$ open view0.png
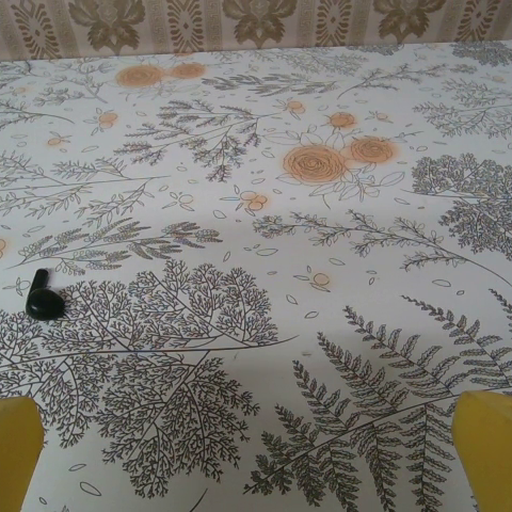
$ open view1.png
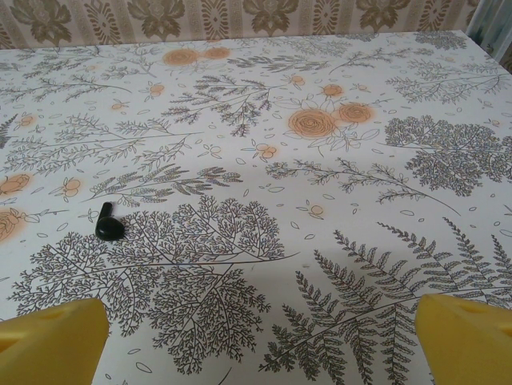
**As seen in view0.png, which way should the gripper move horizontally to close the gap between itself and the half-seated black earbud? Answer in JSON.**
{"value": "left"}

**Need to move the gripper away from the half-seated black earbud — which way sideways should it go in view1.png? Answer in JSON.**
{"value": "right"}

